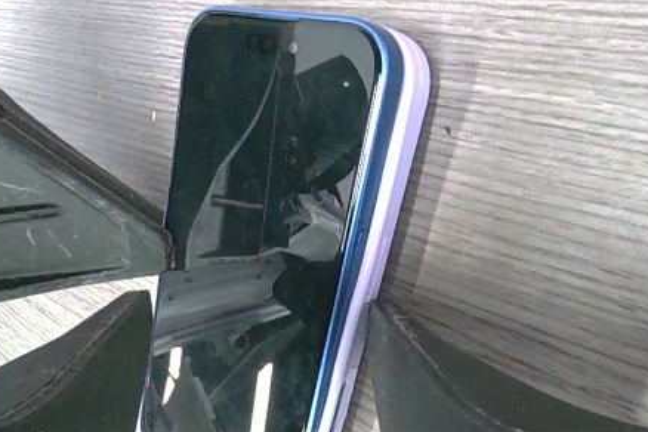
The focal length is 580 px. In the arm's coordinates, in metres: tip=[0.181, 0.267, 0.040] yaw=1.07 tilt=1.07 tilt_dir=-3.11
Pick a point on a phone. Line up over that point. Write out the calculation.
Phone: at (264, 264)
Where the gripper would land: (273, 313)
Error right in the image ≈ -0.003 m
Error up in the image ≈ 0.013 m
Image right, in the arm's axes = (cos(yaw), sin(yaw)) = (cos(1.07), sin(1.07)) = (0.480, 0.877)
Image up, in the arm's axes = (-sin(yaw), cos(yaw)) = (-0.877, 0.480)
Move = error right × image right + error up × image up = -0.003 × (0.480, 0.877) + 0.013 × (-0.877, 0.480) = (-0.013, 0.004) m
Target = tip + move = (0.181, 0.267) + (-0.013, 0.004) = (0.168, 0.271) m
Distance to move = √((-0.013)² + 0.004²) = 0.014 m
Lined up before the move (within 0.02 m)? 0.014 < 0.02, so yes
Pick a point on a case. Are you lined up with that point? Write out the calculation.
Case: at (404, 144)
Where the gripper would land: (273, 313)
Error right in the image ≈ 0.036 m
Error up in the image ≈ 0.043 m
Image right, in the arm's axes = (cos(yaw), sin(yaw)) = (cos(1.07), sin(1.07)) = (0.480, 0.877)
Image up, in the arm's axes = (-sin(yaw), cos(yaw)) = (-0.877, 0.480)
Move = error right × image right + error up × image up = 0.036 × (0.480, 0.877) + 0.043 × (-0.877, 0.480) = (-0.020, 0.052) m
Target = tip + move = (0.181, 0.267) + (-0.020, 0.052) = (0.161, 0.319) m
Distance to move = √((-0.020)² + 0.052²) = 0.056 m
Lined up (within 0.02 m)? 0.056 ≥ 0.02, so no
